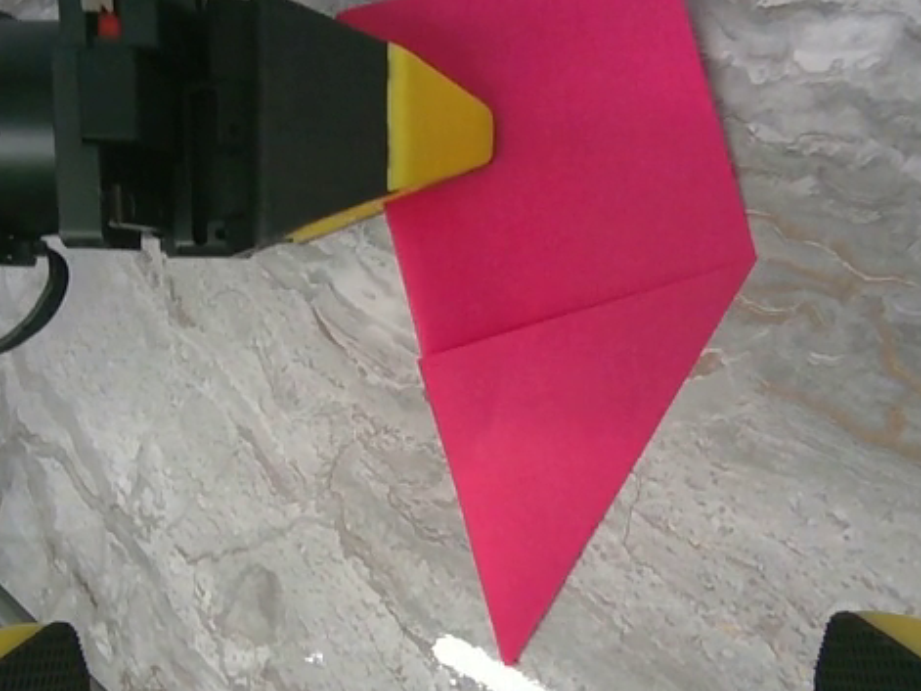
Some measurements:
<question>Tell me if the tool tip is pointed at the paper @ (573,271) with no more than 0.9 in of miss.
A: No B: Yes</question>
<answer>A</answer>
